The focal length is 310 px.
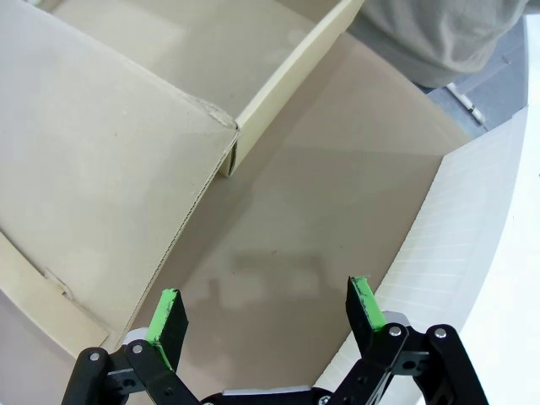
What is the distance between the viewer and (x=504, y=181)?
17.9 centimetres

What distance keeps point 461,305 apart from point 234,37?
314 millimetres

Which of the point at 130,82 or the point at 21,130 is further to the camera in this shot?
the point at 21,130

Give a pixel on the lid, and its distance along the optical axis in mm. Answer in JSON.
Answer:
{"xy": [94, 161], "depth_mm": 169}

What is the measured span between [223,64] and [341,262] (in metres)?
0.226

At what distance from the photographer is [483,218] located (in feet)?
0.607

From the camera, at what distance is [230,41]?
0.285m

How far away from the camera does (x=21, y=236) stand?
0.219 meters

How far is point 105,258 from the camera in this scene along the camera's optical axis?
0.198m

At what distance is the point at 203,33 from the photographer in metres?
0.282

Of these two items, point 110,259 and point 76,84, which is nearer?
point 76,84

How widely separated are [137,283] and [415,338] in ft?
0.590

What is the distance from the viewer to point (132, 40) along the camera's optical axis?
0.879ft

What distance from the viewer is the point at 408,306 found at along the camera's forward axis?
0.213 m

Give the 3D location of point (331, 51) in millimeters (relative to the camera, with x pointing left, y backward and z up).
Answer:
(-67, -306, 175)

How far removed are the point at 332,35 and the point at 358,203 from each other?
0.159 meters

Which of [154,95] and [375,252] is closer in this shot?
[154,95]

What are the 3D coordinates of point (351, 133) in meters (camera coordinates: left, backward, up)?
(-0.082, -0.297, 0.076)
